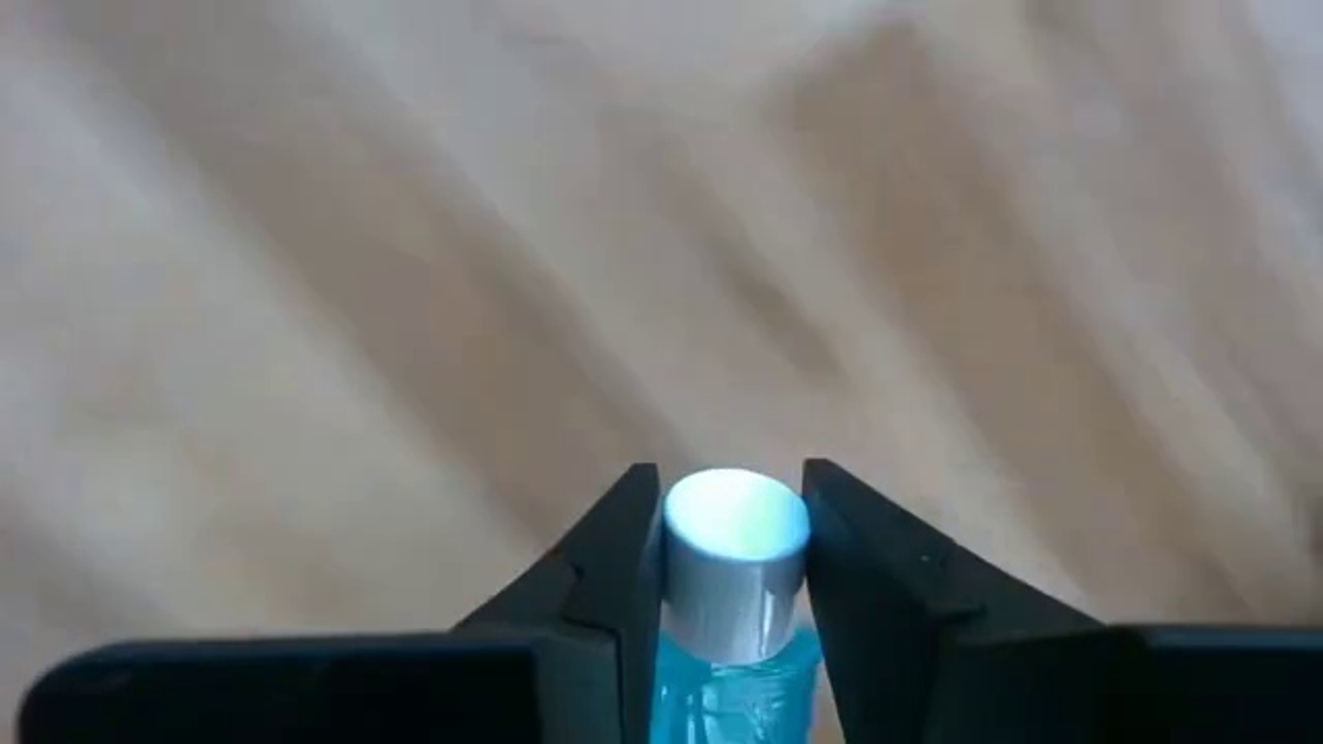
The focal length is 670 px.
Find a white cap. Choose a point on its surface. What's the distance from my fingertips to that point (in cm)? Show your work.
Where the fingertips would meet: at (739, 485), depth ≈ 10.9 cm
White cap: at (736, 515), depth ≈ 9.2 cm
Ahead = object depth - fingertip depth = 9.2 - 10.9 = -1.7 cm
Right of the fingertips ≈ -0.2 cm
Down from the fingertips ≈ 0.1 cm
Total distance = √(ahead² + right² + down²) = √((-1.7)² + (-0.2)² + 0.1²) = 1.7 cm
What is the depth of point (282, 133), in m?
0.12
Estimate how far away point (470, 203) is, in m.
0.13
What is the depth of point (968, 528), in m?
0.15
